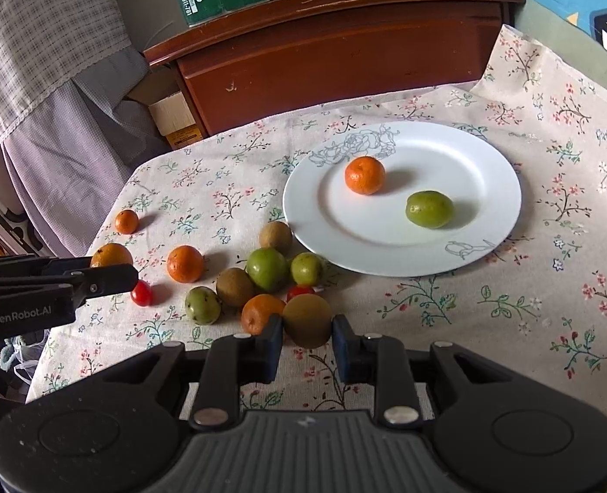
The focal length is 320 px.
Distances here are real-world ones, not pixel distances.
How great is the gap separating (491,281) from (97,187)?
662 mm

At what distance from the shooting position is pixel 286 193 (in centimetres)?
28.5

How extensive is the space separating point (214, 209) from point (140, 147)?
1.204 ft

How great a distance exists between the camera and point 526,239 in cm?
20.1

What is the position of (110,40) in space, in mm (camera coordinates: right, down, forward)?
(-391, -415, 467)

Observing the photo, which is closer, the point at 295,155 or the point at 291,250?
the point at 291,250

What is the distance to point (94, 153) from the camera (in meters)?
0.500

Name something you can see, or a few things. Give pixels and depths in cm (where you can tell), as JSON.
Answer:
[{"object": "white plate", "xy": [496, 231], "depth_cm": 20.1}, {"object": "green plum", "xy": [429, 210], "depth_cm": 21.6}, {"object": "kiwi", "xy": [307, 320], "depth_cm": 13.7}, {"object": "cherry tomato", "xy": [142, 292]}, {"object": "small mandarin", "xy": [364, 175], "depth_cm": 25.7}]

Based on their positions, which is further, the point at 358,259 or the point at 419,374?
the point at 358,259

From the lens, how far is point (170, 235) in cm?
31.9

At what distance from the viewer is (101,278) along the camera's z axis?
156mm

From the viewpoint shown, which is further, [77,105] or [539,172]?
[77,105]

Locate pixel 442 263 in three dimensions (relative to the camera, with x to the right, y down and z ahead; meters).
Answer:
(0.091, 0.011, 0.197)

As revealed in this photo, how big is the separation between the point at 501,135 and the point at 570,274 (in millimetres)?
176

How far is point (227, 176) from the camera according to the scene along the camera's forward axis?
368 millimetres

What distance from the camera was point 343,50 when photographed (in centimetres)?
34.3

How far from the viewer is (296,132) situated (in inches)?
14.87

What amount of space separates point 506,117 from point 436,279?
25.6cm
